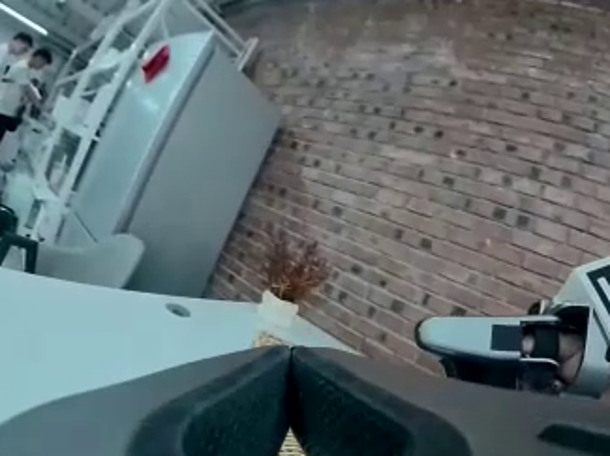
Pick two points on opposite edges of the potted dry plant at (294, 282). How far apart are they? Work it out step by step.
True size: about 14.6 cm
Opposite edges: (264, 277), (318, 286)
Size in pixels = sqrt((318 - 264)^2 + (286 - 277)^2) = 55 px
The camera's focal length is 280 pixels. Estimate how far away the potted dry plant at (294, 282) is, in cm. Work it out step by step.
Depth = focal length * true size / size in pixels = 280 * 14.6 / 55 = 74.3 cm
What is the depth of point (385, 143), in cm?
109.3
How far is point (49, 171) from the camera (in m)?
1.557
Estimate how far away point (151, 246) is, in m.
0.989
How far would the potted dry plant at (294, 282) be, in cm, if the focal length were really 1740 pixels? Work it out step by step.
Depth = focal length * true size / size in pixels = 1740 * 14.6 / 55 = 461.9 cm
